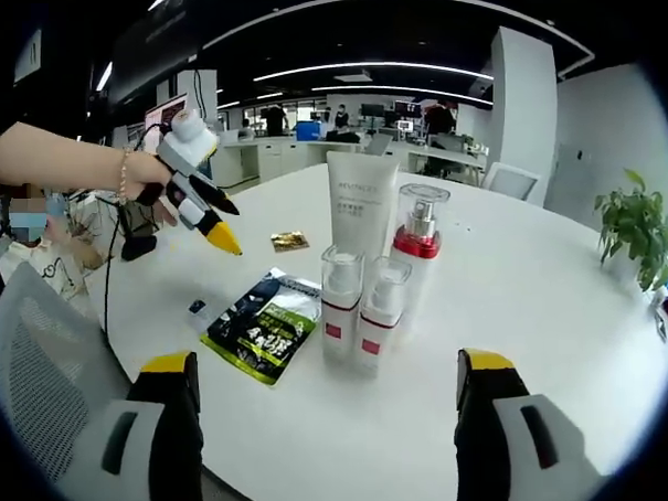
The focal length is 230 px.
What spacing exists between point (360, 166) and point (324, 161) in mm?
2854

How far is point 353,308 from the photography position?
17.9 cm

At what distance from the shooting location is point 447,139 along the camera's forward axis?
10.063 ft

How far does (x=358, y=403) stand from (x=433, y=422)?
74mm

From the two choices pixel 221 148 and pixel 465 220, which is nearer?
pixel 465 220

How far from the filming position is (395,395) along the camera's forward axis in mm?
184

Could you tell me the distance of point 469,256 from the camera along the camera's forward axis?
0.398 meters

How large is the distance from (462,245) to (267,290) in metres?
0.384

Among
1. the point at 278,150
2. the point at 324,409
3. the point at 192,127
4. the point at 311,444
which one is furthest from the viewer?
the point at 278,150

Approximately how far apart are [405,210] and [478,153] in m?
5.558

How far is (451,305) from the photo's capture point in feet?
0.946

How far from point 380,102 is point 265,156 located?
12.910ft

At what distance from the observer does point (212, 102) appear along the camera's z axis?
325.6 cm

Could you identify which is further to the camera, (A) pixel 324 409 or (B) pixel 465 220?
(B) pixel 465 220

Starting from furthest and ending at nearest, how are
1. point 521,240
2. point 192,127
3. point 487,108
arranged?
point 487,108 → point 521,240 → point 192,127

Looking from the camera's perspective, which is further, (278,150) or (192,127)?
(278,150)

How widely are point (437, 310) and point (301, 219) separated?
0.368 metres

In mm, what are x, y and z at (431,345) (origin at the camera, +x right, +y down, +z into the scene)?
(111, 108, 233)

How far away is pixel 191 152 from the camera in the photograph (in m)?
0.235

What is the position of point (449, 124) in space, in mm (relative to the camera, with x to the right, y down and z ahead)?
(2097, -2269, 3378)

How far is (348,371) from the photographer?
0.211 meters

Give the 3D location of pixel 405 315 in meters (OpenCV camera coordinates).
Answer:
(0.067, 0.060, 0.204)

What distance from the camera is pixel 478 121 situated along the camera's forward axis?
4.430 metres
